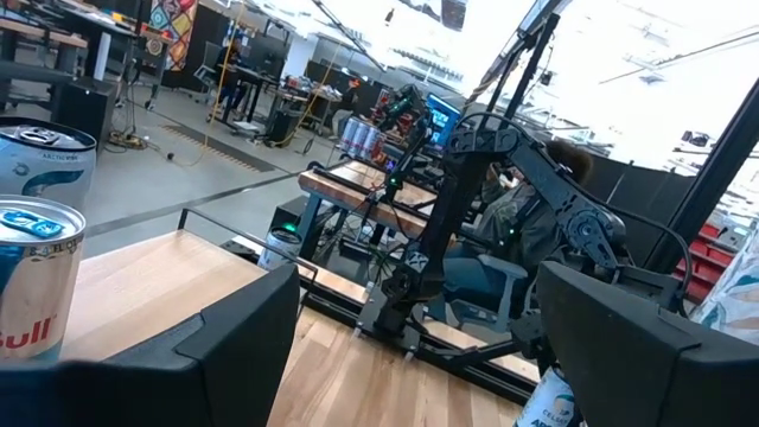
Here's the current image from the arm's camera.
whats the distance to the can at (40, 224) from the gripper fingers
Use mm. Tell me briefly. approx 203 mm
